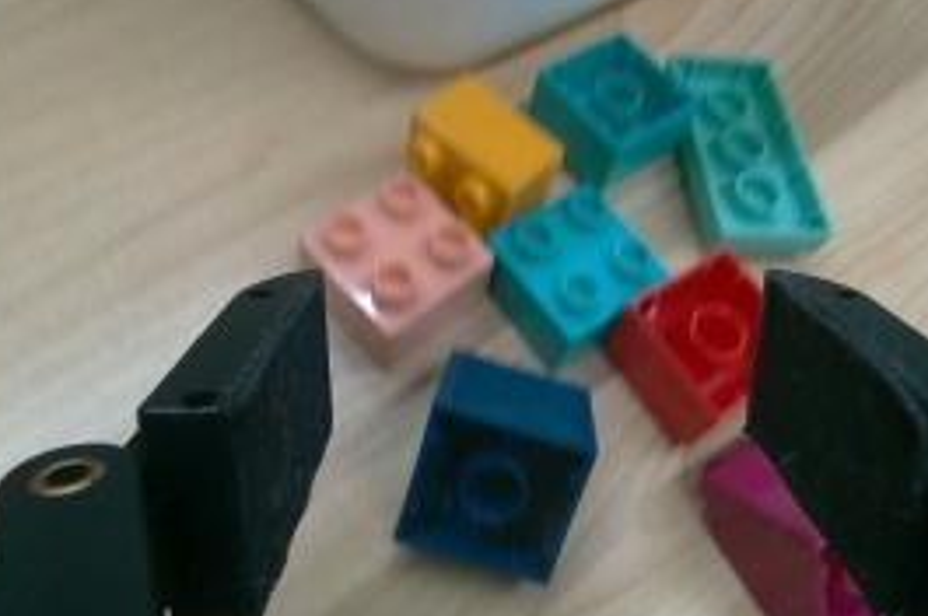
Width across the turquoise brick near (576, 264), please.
Maybe 1.4 inches.

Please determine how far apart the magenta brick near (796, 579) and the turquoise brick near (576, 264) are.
My estimate is 3.1 inches.

